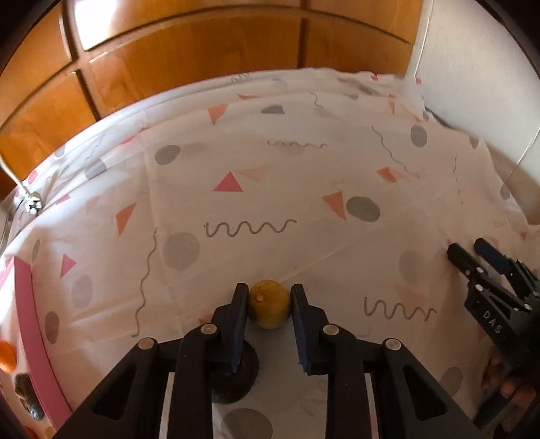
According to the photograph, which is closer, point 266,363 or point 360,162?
point 266,363

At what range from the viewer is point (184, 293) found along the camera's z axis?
0.409ft

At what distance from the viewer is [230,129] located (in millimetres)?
211

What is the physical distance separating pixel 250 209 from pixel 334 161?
103mm

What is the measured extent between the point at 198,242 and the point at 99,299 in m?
0.097

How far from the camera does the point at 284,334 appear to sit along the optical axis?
0.370ft

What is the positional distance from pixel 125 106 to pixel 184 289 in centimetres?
32.3

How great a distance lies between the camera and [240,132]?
21.0 cm

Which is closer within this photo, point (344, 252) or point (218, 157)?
point (344, 252)

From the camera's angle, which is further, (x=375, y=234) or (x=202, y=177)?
(x=202, y=177)

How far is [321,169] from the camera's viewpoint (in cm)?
18.6

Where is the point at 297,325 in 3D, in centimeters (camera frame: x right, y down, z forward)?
(1.4, 4.1, 8.8)

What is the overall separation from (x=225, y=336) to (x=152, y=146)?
21.5 centimetres

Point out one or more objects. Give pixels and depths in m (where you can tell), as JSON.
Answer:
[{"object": "pink-rimmed flat tray", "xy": [32, 324]}, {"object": "dark round fruit", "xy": [236, 378], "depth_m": 0.084}]

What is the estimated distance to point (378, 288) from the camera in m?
0.127

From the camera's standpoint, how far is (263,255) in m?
0.141

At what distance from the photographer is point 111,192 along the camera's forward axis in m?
0.167

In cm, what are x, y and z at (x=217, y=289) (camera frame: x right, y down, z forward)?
(-3.2, 3.5, 12.7)
